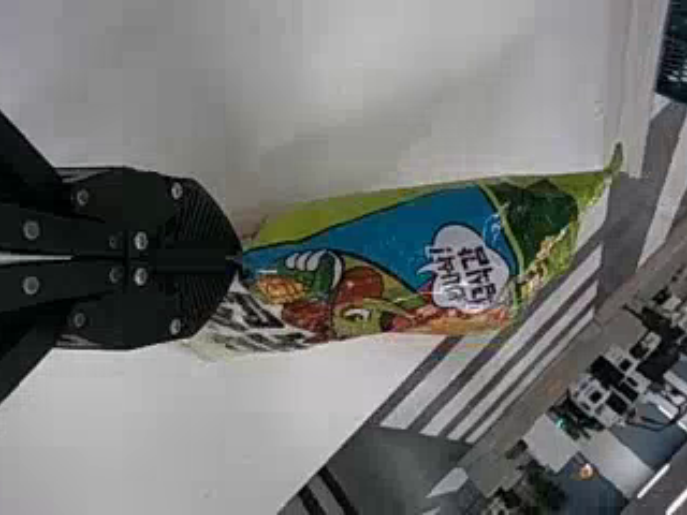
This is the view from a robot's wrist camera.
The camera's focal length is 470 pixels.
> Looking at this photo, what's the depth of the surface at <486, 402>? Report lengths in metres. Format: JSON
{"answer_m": 4.783}
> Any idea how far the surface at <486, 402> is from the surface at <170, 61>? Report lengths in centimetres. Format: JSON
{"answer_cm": 508.7}
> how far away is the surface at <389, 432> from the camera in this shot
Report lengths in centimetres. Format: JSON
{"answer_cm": 336.3}
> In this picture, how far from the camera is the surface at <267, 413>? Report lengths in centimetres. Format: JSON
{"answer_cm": 45.6}
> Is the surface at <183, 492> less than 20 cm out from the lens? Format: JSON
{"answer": false}
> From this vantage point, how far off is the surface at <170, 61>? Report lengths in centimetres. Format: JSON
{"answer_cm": 22.4}
